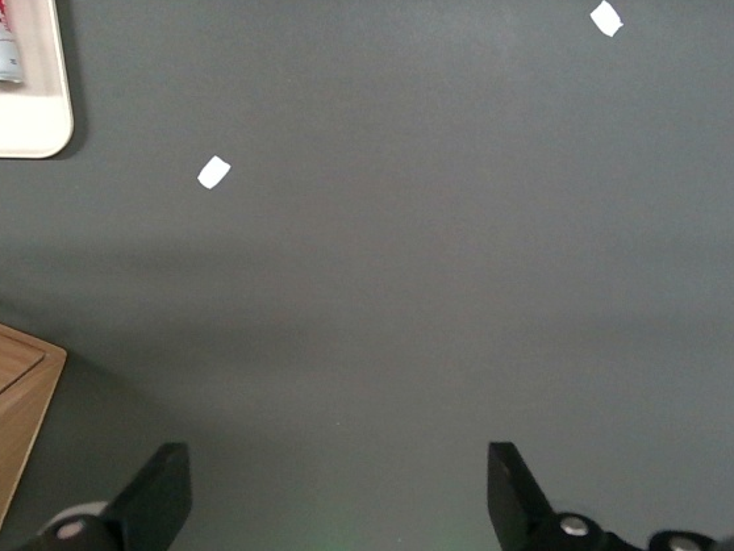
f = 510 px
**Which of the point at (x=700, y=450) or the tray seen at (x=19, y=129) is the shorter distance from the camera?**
tray seen at (x=19, y=129)

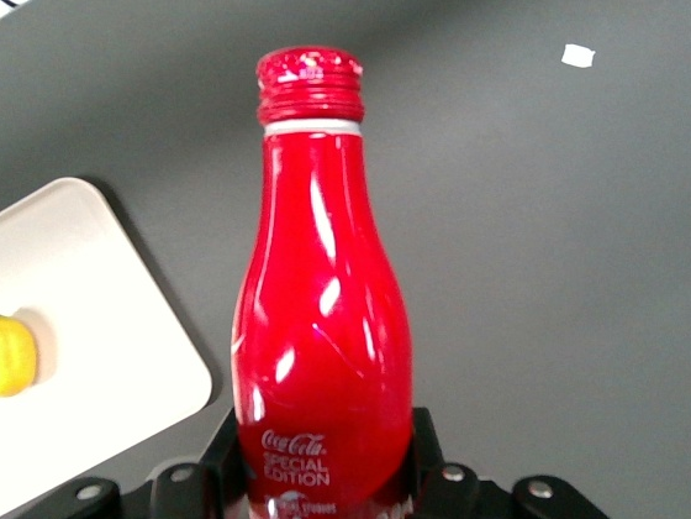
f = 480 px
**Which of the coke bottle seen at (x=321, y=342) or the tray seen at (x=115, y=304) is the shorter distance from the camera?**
coke bottle

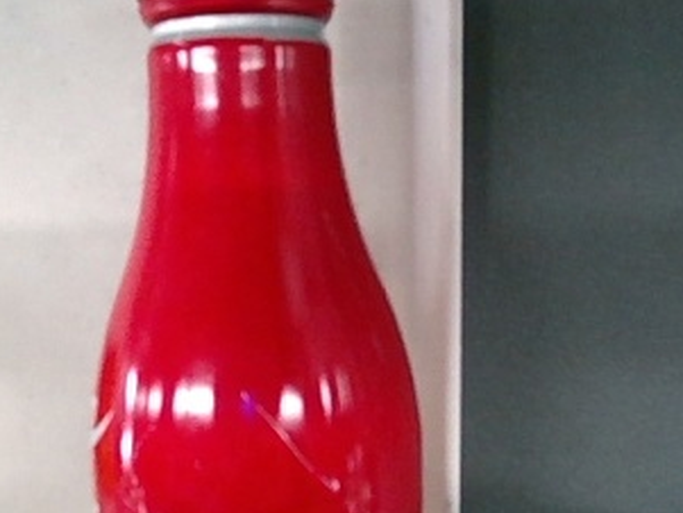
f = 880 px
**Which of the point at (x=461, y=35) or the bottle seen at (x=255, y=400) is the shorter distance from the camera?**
bottle seen at (x=255, y=400)

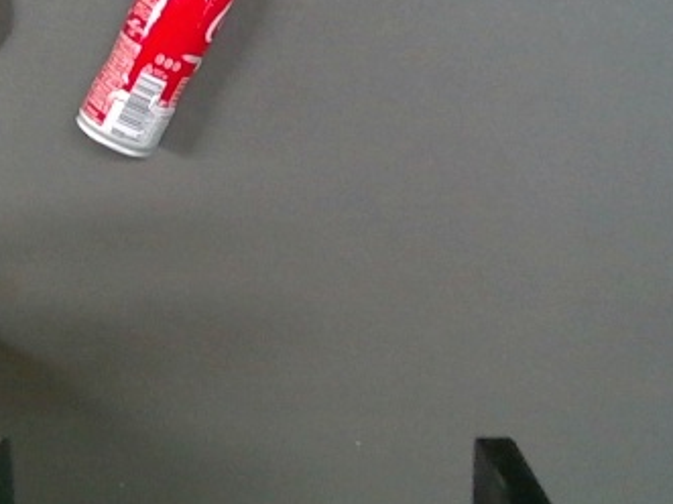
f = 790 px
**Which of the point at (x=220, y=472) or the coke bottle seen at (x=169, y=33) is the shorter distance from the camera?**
coke bottle seen at (x=169, y=33)

